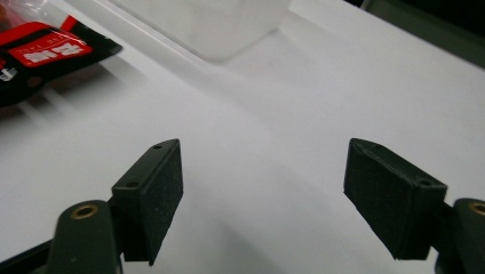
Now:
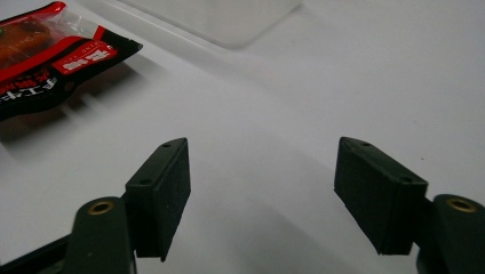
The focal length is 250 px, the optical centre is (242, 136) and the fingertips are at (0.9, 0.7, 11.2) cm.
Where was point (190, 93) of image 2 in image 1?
[169, 102]
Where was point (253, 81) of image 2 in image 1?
[232, 97]
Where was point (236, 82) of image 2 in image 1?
[215, 96]
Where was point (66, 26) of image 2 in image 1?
[26, 8]
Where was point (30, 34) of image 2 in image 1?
out of view
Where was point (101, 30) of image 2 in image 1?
[71, 20]
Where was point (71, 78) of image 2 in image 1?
[36, 72]
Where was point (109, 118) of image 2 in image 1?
[78, 120]
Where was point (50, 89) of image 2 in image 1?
[8, 81]
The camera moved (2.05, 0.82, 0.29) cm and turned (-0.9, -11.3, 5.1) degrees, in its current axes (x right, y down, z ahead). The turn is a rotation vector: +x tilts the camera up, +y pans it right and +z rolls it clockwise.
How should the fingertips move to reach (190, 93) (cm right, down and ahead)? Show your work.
In image 1: (169, 102)
Lens distortion: small
Without the rotation = (169, 102) rotated by (0.9, 11.3, -5.1) degrees = (217, 104)
Disparity in x = 217 - 190 = 27 px
Pixels from centre = 217 - 242 = -25 px
Depth = (focal length × move right - pixels from centre × move ahead) / disparity = (250 × 2.05 - (-25) × 0.29) / 27 = (512.5 - (-7.25)) / 27 = 519.75 / 27 = 19.2 cm
Right of the camera = (x - centre x) × depth / focal length = (190 - 242) × 19.2 / 250 = -4.0 cm
Down from the camera = (y - centre y) × depth / focal length = (93 - 136) × 19.2 / 250 = -3.3 cm
From the fingertips = (right, down, depth) - fingertips = (-4.0, -3.3, 19.2) - (0.9, 0.7, 11.2) = (-4.9, -4.0, 8.0) cm
If I closed now, would that point be between the fingertips? no
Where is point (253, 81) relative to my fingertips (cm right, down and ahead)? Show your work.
In image 1: (232, 97)
Lens distortion: small
Without the rotation = (232, 97) rotated by (0.9, 11.3, -5.1) degrees = (278, 91)
Disparity in x = 278 - 253 = 25 px
Pixels from centre = 278 - 242 = 36 px
Depth = (focal length × move right - pixels from centre × move ahead) / disparity = (250 × 2.05 - 36 × 0.29) / 25 = (512.5 - 10.44) / 25 = 502.06 / 25 = 20.1 cm
Right of the camera = (x - centre x) × depth / focal length = (253 - 242) × 20.1 / 250 = 0.9 cm
Down from the camera = (y - centre y) × depth / focal length = (81 - 136) × 20.1 / 250 = -4.4 cm
From the fingertips = (right, down, depth) - fingertips = (0.9, -4.4, 20.1) - (0.9, 0.7, 11.2) = (0.0, -5.1, 8.9) cm
If I closed now, would that point be between the fingertips? no
